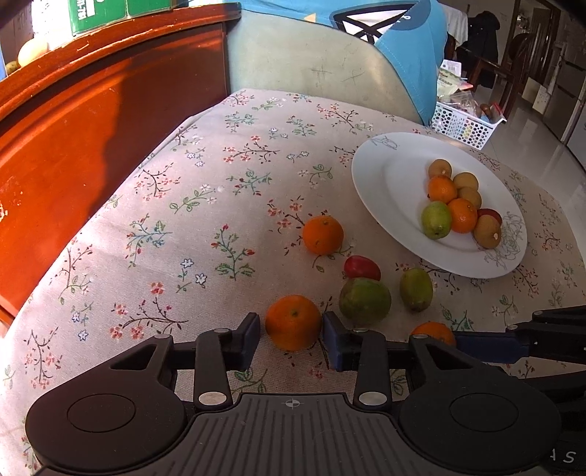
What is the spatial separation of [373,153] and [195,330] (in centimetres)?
24.1

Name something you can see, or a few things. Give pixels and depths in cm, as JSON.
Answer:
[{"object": "white perforated basket", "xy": [465, 125], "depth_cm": 96.4}, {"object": "red fruit", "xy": [362, 267], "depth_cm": 18.4}, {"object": "blue cushion", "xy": [410, 55], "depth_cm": 27.0}, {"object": "floral cloth", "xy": [205, 220], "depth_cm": 22.6}, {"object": "red-brown wooden cabinet", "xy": [110, 147], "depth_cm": 22.7}, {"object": "orange", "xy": [293, 322], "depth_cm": 14.5}]

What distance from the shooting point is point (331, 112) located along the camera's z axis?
341mm

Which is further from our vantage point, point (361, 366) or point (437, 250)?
point (437, 250)

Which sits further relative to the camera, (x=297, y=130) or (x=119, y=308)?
(x=297, y=130)

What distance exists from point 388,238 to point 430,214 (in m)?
0.042

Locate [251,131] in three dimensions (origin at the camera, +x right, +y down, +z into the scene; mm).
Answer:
(-52, -148, 308)

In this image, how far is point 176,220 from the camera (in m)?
0.224

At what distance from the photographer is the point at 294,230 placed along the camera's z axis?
8.73 inches

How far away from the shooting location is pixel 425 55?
26.2 cm

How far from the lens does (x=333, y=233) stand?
19.5cm

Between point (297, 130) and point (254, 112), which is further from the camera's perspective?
point (254, 112)

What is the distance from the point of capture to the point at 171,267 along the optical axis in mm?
194

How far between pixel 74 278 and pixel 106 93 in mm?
181

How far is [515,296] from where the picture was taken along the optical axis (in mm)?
187

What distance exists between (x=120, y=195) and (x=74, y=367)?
175 millimetres

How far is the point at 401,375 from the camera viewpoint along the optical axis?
15.0 cm

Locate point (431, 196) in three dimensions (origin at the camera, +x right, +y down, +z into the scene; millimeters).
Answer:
(130, -54, 232)
